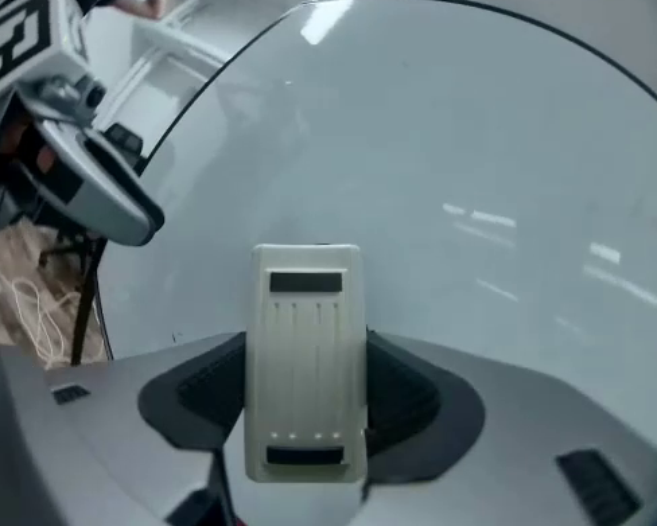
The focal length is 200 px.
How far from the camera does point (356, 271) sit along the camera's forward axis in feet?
0.304

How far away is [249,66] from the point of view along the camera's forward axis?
255 millimetres

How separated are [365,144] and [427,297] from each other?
0.443 feet

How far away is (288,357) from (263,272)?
38 millimetres

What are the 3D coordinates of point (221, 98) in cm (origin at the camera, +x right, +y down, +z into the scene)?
(-18.4, -28.6, 25.8)

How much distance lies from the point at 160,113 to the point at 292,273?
2.863 meters

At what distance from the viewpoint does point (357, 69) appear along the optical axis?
0.587 ft

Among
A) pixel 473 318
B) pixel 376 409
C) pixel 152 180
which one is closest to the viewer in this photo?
pixel 376 409

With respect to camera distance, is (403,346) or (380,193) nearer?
(403,346)

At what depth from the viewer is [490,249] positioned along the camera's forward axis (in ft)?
0.402

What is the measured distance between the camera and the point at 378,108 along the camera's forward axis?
16.3 centimetres

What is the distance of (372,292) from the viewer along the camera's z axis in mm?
144

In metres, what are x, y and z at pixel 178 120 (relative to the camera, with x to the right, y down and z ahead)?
(-0.319, -0.302, 0.302)

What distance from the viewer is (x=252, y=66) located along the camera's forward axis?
25.2 cm

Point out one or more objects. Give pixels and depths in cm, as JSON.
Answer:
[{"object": "board", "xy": [478, 162], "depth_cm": 13.1}, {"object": "cream rectangular plastic eraser", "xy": [303, 336], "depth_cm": 8.3}]

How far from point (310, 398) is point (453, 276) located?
0.114 m

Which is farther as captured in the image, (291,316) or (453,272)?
(453,272)

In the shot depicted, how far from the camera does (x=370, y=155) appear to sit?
0.159 metres
